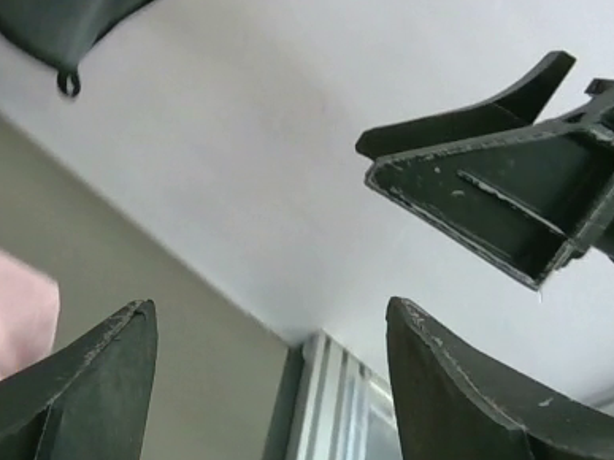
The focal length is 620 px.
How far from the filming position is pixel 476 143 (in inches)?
9.75

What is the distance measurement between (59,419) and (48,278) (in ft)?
1.55

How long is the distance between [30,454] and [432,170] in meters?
0.20

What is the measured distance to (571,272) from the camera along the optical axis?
0.67 metres

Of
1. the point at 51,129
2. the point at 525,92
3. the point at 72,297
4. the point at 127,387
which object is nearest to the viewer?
the point at 127,387

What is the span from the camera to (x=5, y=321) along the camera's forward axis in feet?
1.39

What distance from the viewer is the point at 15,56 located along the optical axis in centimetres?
59.3

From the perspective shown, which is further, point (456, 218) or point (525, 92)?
point (525, 92)

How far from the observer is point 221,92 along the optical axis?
602mm

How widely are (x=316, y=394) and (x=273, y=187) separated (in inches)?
9.16

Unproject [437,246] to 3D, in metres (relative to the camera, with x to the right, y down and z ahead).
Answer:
(0.137, 0.018, 0.669)

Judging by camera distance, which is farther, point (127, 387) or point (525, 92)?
point (525, 92)

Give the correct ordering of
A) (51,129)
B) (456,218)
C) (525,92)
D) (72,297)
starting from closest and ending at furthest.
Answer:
(456,218) → (525,92) → (72,297) → (51,129)

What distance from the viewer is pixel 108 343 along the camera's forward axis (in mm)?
110

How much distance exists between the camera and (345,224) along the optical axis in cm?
66.8

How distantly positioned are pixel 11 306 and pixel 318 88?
1.091ft

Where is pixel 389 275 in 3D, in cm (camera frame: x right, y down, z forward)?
(9.0, 5.0, 69.6)

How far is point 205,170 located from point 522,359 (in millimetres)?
425

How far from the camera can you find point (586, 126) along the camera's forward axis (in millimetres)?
234

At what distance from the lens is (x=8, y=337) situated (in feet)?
1.38

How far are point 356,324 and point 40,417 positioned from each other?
0.68 meters

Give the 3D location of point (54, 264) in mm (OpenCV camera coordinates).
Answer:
(-222, 30, 530)
